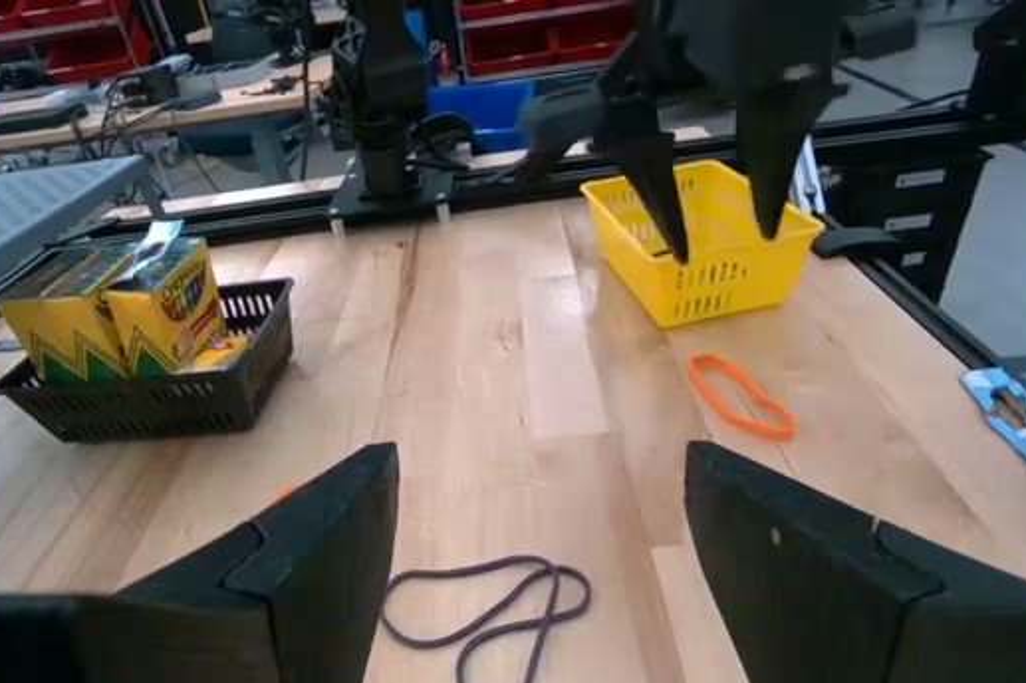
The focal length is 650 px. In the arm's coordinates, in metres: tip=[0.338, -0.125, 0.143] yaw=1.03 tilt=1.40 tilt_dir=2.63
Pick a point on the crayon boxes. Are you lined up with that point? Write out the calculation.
Crayon boxes: at (126, 302)
Spot straight below the gripper: below the image
Error right in the image ≈ -0.215 m
Error up in the image ≈ 0.229 m
Image right, in the arm's axes = (cos(yaw), sin(yaw)) = (cos(1.03), sin(1.03)) = (0.515, 0.857)
Image up, in the arm's axes = (-sin(yaw), cos(yaw)) = (-0.857, 0.515)
Move = error right · image right + error up · image up = -0.215 · (0.515, 0.857) + 0.229 · (-0.857, 0.515) = (-0.307, -0.066) m
Goal = tip + move = (0.338, -0.125) + (-0.307, -0.066) = (0.031, -0.191) m
Length of the move = √((-0.307)² + (-0.066)²) = 0.314 m
Lined up (within 0.02 m)? 0.314 ≥ 0.02, so no
